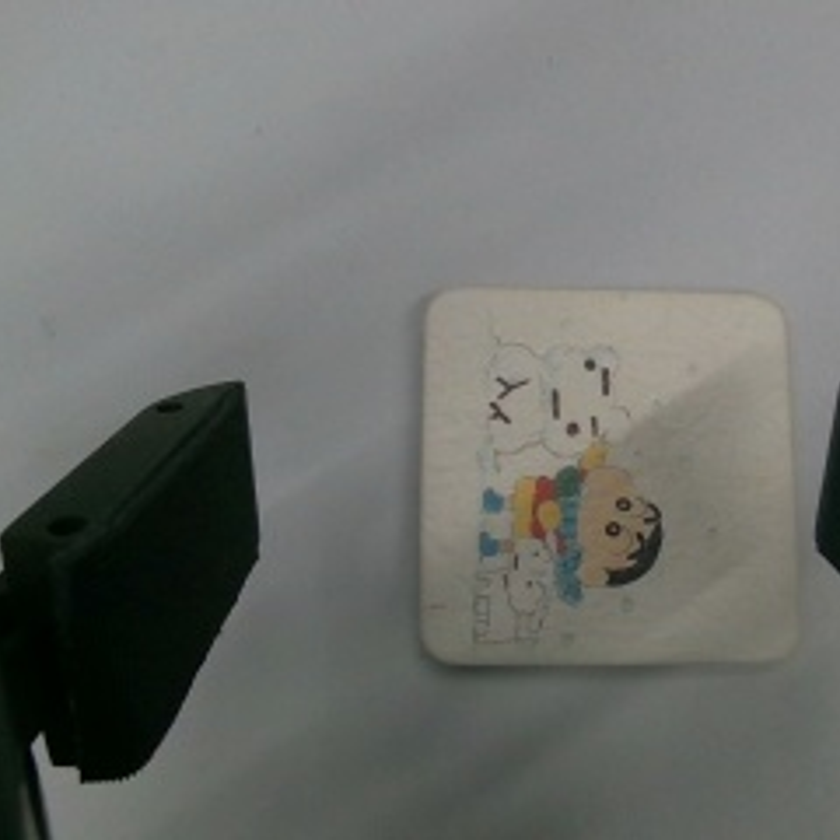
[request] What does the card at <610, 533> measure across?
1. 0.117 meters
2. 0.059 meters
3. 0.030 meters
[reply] 2. 0.059 meters
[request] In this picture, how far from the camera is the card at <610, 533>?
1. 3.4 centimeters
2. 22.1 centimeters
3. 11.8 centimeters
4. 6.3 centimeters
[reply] 3. 11.8 centimeters
